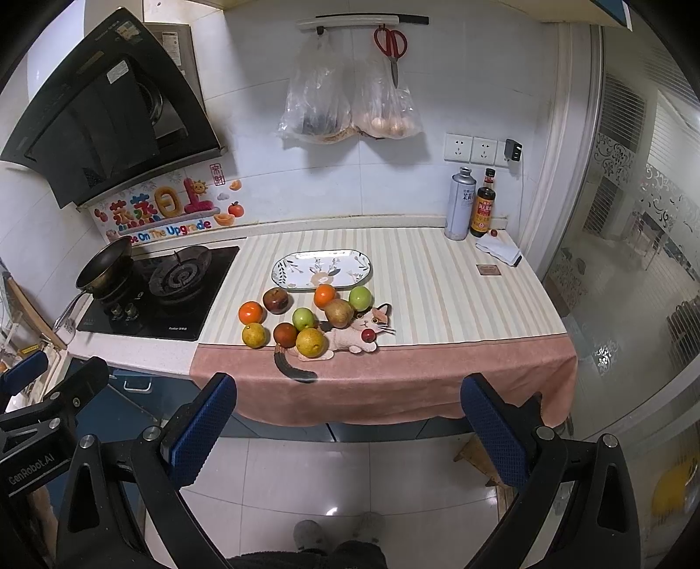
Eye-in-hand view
**The point at column 309, row 196 or the brown pear located at column 339, row 313: which one is nearer the camera?**
the brown pear located at column 339, row 313

**Please determine how far apart the point at column 561, row 271 and the cat-shaped mat located at column 345, row 339 are. Report lengths in centimetres.**
approx. 78.2 cm

**How much extra depth does the empty oval patterned plate located at column 322, row 269 have over the cat-shaped mat located at column 345, row 339 in centimetres?**
approx. 15.8 cm

**Can you tell how far the point at column 129, row 317 is from the camera in centimetres?**
approx. 68.5 cm

